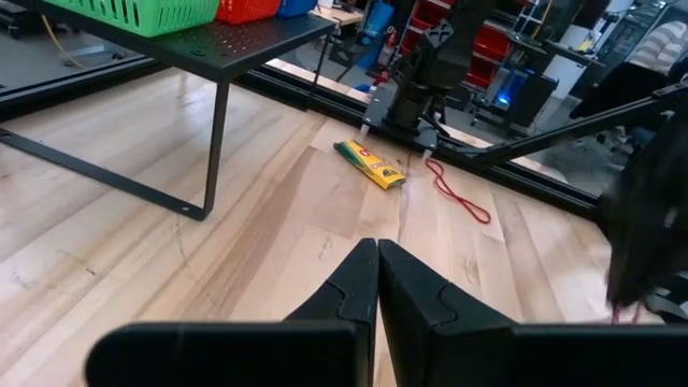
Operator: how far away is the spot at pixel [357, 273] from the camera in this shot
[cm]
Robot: about 8 cm
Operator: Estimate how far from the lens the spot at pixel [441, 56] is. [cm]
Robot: about 47 cm
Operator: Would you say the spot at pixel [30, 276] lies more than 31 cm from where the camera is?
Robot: no
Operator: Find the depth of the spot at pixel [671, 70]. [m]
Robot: about 3.21 m
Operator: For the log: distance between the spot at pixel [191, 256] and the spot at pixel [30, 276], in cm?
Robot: about 9 cm
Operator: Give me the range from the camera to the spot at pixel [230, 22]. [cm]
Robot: about 31 cm
